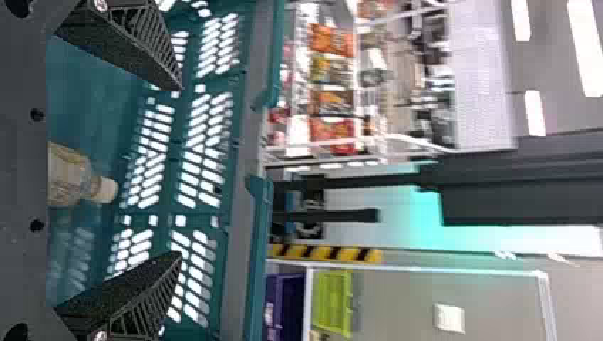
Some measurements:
Of the surface at (437, 179) and the beige-capped bottle near (70, 175), which lies nearer to the camera? Reply in plain English.
Should be the beige-capped bottle near (70, 175).

Could you estimate how far the surface at (454, 286) is from the camera, in cm? Reply in plain English.
I'd say 170.0cm.

The surface at (572, 303) to the beige-capped bottle near (70, 175), how far, in cm? Reply in plain English.
They're about 200.2cm apart.

Please estimate how far the surface at (320, 246) lies from the surface at (155, 128). In cm, please. Reply in plain English.
177.9cm or so.

